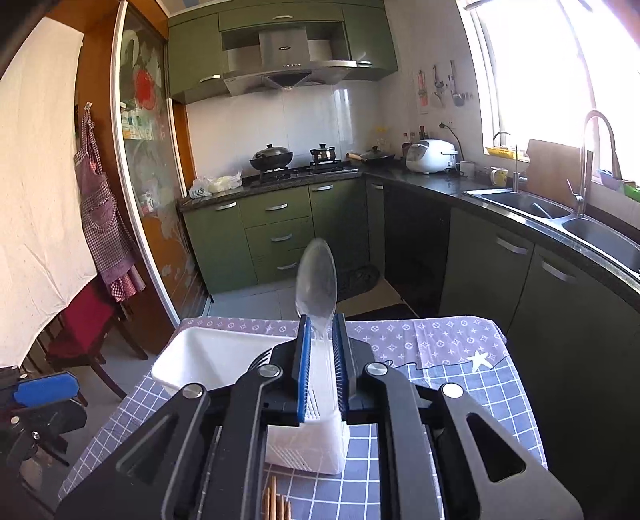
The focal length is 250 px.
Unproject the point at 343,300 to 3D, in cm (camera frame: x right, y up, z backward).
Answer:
(17.1, -24.9, -166.9)

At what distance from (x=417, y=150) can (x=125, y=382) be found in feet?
7.65

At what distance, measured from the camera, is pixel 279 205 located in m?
1.59

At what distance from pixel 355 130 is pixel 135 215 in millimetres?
1873

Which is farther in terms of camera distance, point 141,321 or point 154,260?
point 141,321

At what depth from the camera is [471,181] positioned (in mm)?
1061

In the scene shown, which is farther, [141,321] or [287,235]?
[287,235]

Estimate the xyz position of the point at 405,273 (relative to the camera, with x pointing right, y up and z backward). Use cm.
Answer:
(51.0, -5.2, -137.8)

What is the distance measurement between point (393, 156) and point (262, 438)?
6.505 ft

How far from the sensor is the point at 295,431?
0.12 metres

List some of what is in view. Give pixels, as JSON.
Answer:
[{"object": "clear plastic spoon", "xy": [316, 280]}]

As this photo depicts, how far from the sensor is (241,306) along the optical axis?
5.737ft

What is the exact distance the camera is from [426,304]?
1.20 metres

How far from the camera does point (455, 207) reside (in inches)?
31.36

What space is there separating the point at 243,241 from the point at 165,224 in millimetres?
562

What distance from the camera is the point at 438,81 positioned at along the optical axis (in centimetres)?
118.5

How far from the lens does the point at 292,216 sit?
1.65 metres
